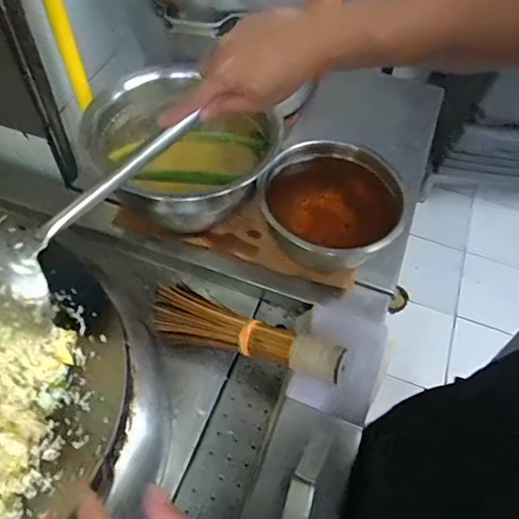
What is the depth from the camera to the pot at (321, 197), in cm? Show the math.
Edges: (259, 204), (404, 203)
Physical size across the line of sight ≈ 21.8 cm
Size in the image = sqrt((404 - 259)^2 + (204 - 203)^2) = 145 px
Focal length ≈ 490 px
Distance from the camera = focal length * physical size / size in the image = 490 * 21.8 / 145 = 73.7 cm
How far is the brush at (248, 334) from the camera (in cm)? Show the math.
Edges: (154, 304), (338, 374)
Physical size across the line of sight ≈ 27.2 cm
Size in the image = sqrt((338 - 154)^2 + (374 - 304)^2) = 197 px
Distance from the camera = focal length * physical size / size in the image = 490 * 27.2 / 197 = 67.7 cm
